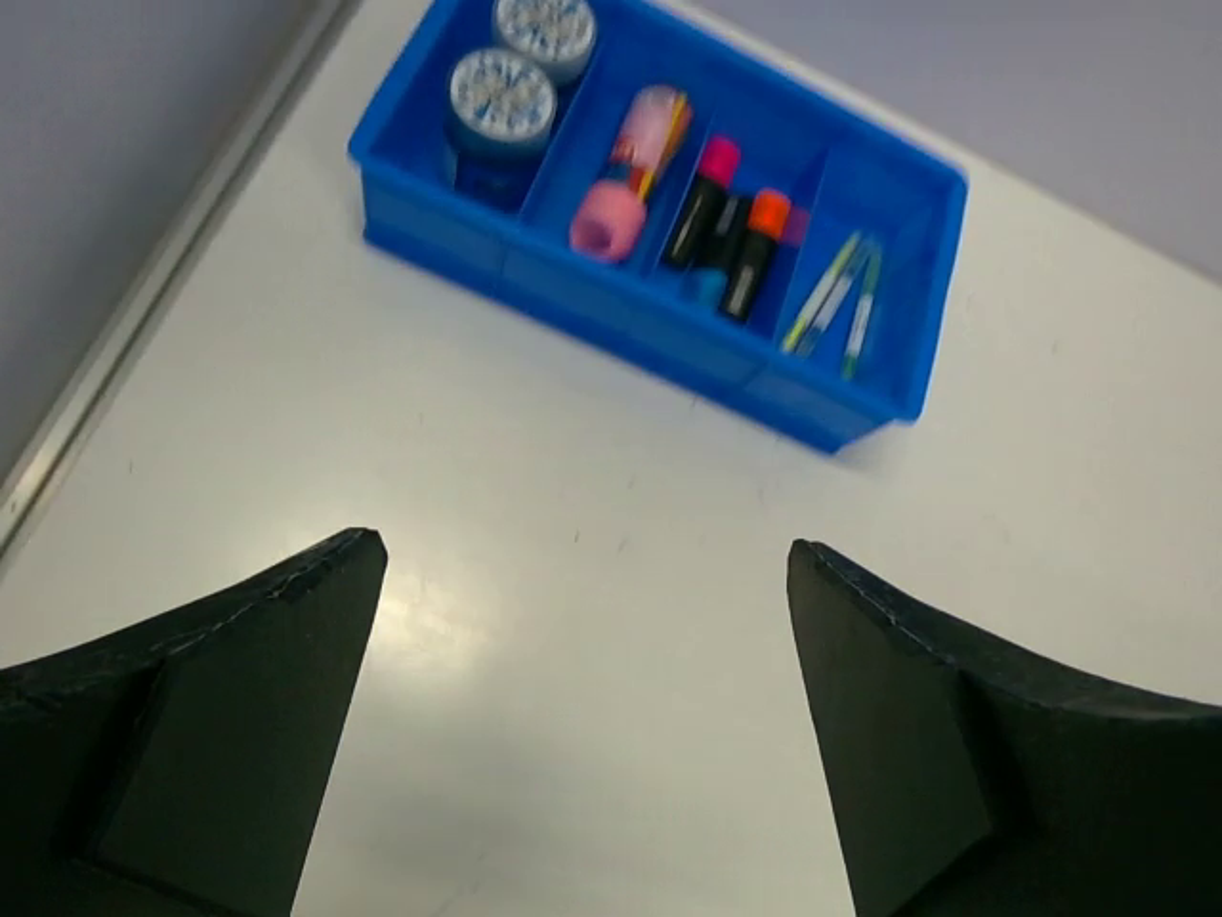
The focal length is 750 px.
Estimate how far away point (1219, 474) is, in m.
0.598
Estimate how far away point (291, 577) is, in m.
0.113
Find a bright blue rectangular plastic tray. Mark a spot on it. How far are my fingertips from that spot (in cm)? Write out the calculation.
Where the fingertips would meet: pixel (580, 549), depth ~ 14.9 cm
Bright blue rectangular plastic tray: pixel (850, 172), depth ~ 51.5 cm
Ahead = object depth - fingertip depth = 51.5 - 14.9 = 36.6 cm
Right of the fingertips ~ 17.1 cm
Down from the fingertips ~ -21.8 cm
Total distance = sqrt(ahead**2 + right**2 + down**2) = sqrt(36.6**2 + 17.1**2 + (-21.8)**2) = 45.9 cm
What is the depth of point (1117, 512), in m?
0.559
